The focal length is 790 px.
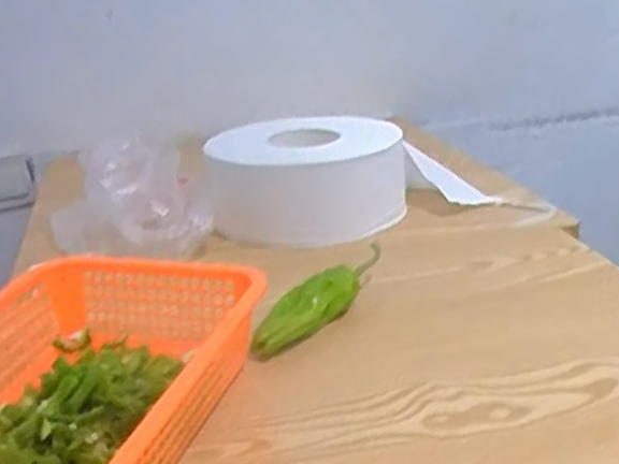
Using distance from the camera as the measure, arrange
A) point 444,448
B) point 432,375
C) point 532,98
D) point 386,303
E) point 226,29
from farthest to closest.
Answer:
point 532,98 → point 226,29 → point 386,303 → point 432,375 → point 444,448

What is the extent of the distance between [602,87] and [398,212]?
667mm

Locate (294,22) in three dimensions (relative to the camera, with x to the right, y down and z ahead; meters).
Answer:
(-0.017, -0.250, 0.943)

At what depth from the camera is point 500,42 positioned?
125.7 centimetres

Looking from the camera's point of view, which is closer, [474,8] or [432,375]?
[432,375]

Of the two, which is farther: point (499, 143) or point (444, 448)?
point (499, 143)

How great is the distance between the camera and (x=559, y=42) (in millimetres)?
1311

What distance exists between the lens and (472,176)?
3.730ft

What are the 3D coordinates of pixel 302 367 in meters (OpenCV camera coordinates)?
(-0.006, 0.107, 0.625)

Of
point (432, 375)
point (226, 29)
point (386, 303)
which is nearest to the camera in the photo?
point (432, 375)

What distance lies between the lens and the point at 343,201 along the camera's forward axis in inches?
34.67

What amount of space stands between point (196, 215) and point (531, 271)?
32.7 cm

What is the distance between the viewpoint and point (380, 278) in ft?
2.364

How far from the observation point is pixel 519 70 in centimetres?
130.1

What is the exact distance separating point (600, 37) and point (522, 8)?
17.7 cm

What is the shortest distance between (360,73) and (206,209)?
16.65 inches

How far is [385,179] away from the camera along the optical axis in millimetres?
884

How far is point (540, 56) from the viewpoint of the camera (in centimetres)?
130.6

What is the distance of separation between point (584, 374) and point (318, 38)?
0.593 m

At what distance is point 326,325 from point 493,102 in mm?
752

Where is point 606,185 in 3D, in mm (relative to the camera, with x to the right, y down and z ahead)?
(547, -86, 1472)

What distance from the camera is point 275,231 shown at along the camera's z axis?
0.841 metres

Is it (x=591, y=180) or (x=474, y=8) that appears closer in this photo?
(x=474, y=8)
